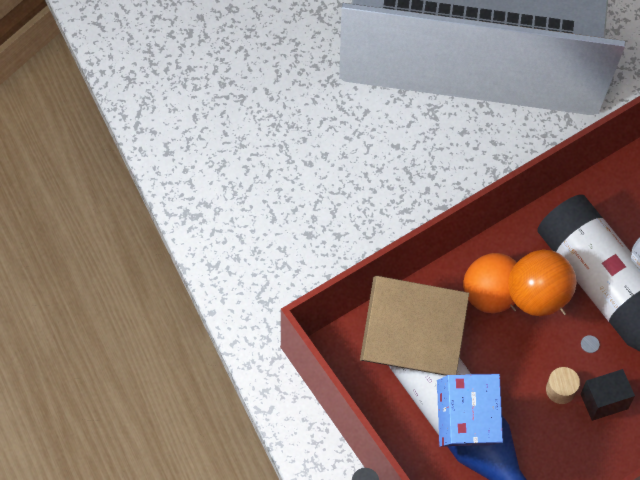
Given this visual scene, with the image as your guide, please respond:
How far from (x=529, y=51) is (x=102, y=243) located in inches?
44.35

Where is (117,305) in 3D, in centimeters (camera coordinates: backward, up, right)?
(-303.2, -11.4, -35.1)

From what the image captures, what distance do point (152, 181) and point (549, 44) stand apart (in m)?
0.546

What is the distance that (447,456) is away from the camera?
213.4 cm

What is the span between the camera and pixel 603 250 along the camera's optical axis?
2178 millimetres

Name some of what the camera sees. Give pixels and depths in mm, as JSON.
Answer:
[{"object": "box", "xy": [469, 410], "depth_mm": 2001}, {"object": "cylinder", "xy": [562, 385], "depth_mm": 2147}]

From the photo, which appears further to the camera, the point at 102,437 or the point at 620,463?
the point at 102,437

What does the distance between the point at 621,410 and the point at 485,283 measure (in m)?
0.230

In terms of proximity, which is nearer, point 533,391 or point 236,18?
point 533,391

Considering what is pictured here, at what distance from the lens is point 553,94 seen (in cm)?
230.7

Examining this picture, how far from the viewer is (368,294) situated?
7.238 ft

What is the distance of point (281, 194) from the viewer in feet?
7.517

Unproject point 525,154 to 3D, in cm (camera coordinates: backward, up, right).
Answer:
(-232.6, 11.4, 27.3)

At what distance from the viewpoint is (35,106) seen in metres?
3.204

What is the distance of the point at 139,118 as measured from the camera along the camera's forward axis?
7.667 feet

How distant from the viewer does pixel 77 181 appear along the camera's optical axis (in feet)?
10.295

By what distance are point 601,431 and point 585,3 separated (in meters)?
0.624

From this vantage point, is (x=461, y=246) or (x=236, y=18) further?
(x=236, y=18)
